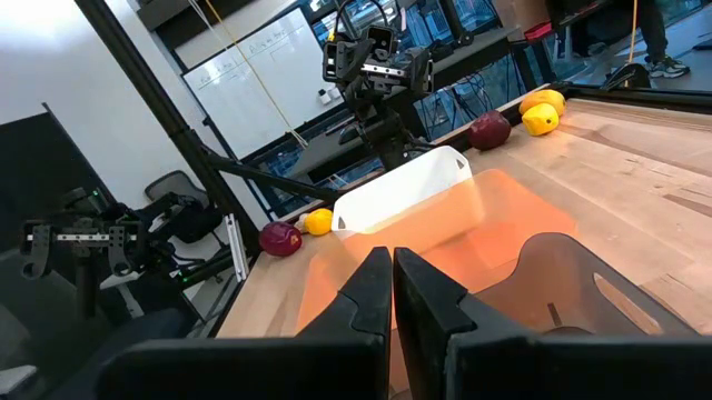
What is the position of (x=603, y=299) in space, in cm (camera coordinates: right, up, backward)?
(17.1, -7.0, -25.7)

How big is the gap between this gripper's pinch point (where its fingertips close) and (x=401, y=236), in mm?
349

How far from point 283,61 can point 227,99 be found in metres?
0.625

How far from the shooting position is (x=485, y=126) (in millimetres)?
657

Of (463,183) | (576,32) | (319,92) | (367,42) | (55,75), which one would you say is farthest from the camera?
(319,92)

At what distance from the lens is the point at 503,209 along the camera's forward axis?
0.425 metres

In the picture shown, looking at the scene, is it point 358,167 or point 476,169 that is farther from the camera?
point 358,167

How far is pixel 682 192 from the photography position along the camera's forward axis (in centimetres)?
33.8

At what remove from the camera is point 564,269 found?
255 millimetres

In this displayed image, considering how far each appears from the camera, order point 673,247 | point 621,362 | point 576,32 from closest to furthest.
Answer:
point 621,362
point 673,247
point 576,32

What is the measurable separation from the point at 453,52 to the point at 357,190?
2.411ft

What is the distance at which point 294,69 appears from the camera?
127.74 inches

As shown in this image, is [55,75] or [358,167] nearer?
[358,167]

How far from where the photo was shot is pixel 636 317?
25.4cm

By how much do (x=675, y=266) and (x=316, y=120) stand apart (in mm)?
3291

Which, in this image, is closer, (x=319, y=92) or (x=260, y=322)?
(x=260, y=322)

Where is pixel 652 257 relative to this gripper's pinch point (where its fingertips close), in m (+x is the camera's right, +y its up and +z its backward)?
(0.225, -0.027, -0.184)

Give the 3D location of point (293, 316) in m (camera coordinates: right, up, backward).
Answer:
(-0.097, -0.156, -0.489)

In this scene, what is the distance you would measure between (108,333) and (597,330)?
2109 millimetres

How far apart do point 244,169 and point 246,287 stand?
0.242 m

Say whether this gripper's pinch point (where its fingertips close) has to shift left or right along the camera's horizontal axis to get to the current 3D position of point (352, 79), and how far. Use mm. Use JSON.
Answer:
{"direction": "left", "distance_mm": 30}

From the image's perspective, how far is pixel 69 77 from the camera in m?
2.425

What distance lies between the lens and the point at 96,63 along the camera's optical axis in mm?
2616

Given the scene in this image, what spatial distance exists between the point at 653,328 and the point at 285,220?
763 millimetres

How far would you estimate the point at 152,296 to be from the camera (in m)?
1.813

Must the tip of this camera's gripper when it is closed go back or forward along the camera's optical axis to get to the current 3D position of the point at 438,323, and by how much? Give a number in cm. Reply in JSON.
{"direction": "back", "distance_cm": 4.6}

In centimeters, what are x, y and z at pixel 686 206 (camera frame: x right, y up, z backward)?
(29.0, -0.4, -32.2)
